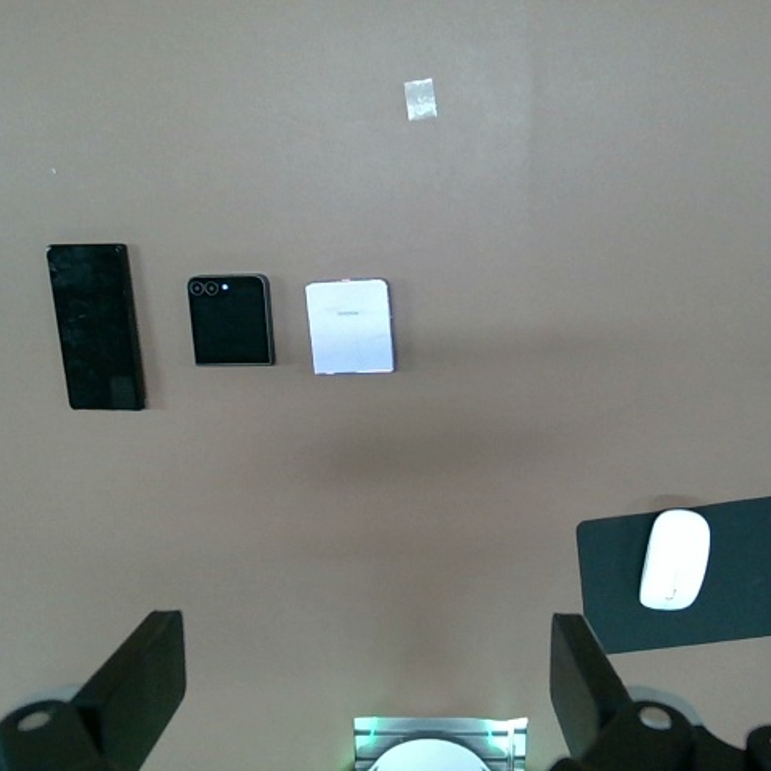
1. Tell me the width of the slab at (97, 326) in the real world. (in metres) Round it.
Approximately 0.08 m.
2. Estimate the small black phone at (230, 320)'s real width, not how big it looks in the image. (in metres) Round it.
Approximately 0.08 m.
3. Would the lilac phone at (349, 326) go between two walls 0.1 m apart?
Yep.
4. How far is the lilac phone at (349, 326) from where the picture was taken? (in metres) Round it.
Approximately 0.57 m.
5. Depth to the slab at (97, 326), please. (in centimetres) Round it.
Approximately 58 cm.
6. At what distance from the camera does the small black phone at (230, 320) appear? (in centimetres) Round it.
Approximately 57 cm.
